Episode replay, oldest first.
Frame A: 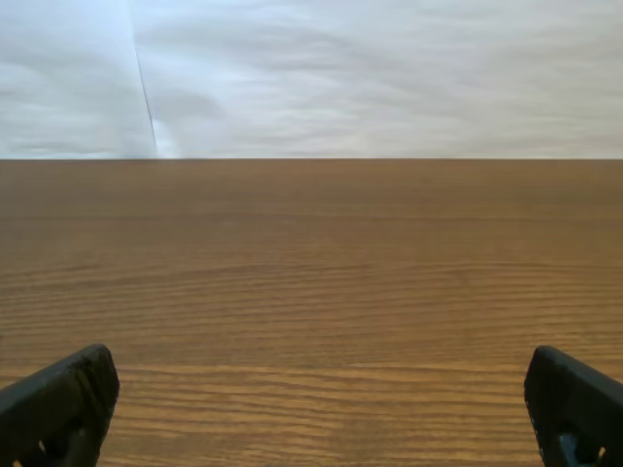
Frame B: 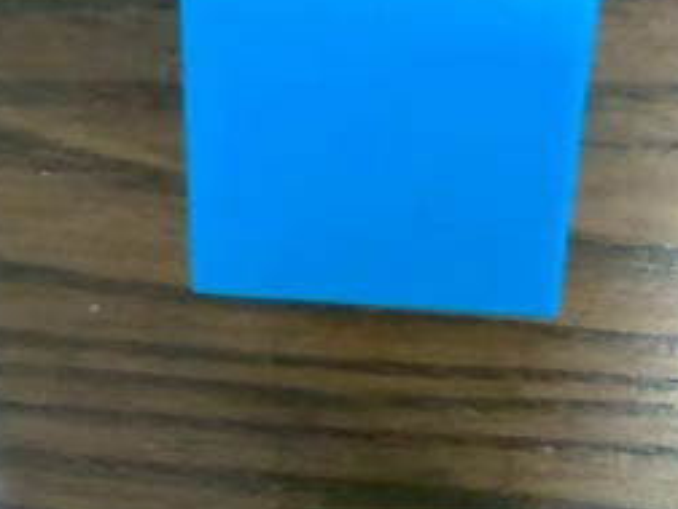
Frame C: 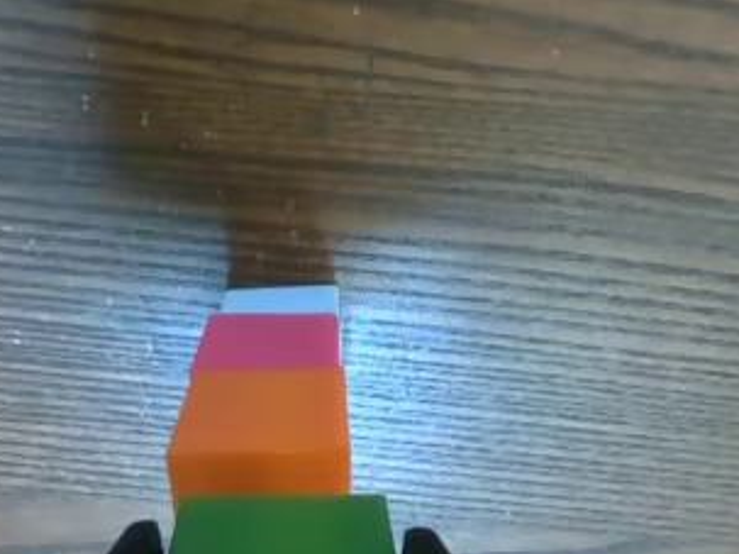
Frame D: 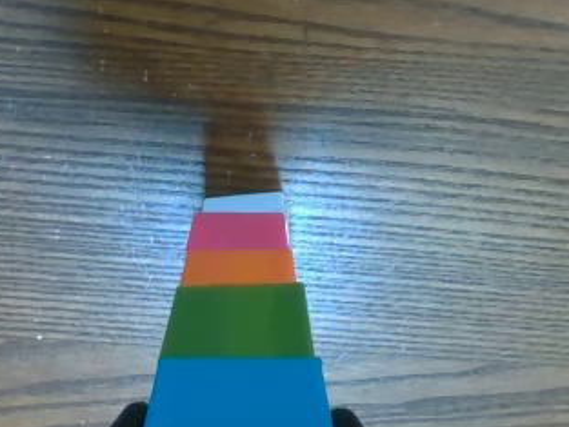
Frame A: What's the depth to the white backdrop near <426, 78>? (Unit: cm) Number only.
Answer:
57.2
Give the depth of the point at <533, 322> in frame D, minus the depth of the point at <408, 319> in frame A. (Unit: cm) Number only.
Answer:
-13.4
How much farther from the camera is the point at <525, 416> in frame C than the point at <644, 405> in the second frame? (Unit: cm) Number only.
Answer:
10.5
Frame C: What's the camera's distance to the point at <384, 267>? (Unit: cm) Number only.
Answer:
18.2
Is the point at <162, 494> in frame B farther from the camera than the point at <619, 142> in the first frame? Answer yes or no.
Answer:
No
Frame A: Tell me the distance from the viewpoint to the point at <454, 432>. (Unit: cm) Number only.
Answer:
26.4
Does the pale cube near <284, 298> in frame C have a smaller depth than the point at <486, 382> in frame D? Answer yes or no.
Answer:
Yes
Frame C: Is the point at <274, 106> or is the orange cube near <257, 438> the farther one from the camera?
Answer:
point at <274, 106>
